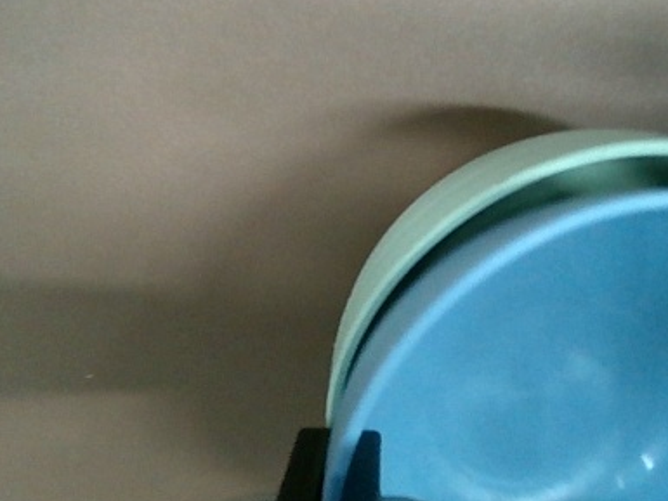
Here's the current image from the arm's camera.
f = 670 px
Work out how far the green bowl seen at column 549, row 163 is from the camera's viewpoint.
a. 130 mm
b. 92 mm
a
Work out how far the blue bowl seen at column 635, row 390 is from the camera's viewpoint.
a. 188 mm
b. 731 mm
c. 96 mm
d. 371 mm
a
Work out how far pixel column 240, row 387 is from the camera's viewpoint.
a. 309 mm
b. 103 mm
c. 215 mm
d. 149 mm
c
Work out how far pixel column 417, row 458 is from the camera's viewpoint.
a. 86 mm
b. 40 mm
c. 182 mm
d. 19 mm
c
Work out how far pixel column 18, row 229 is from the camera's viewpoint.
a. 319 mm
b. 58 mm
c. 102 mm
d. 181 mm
d
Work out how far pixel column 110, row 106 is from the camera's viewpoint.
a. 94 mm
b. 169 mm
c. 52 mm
b
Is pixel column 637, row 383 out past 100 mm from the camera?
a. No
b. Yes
b
